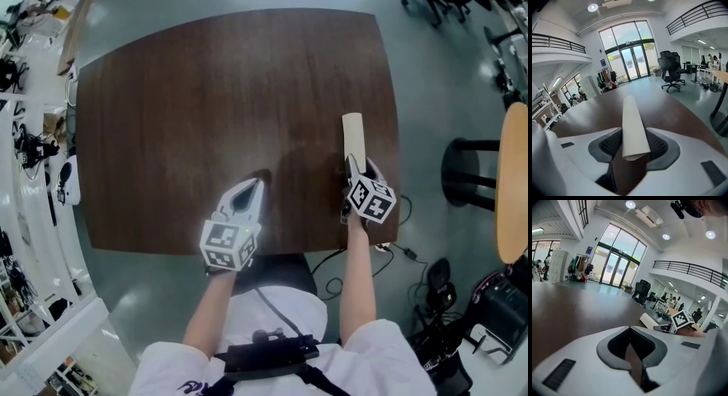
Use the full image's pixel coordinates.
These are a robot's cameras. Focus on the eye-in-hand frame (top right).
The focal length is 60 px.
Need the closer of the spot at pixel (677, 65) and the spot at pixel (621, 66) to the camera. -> spot at pixel (677, 65)
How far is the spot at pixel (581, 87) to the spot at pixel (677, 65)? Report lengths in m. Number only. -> 5.46
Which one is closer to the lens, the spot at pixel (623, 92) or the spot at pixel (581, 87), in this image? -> spot at pixel (623, 92)
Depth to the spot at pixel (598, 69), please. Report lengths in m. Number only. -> 3.40
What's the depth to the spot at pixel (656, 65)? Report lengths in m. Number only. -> 3.74
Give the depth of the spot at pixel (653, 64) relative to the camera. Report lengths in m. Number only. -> 3.71
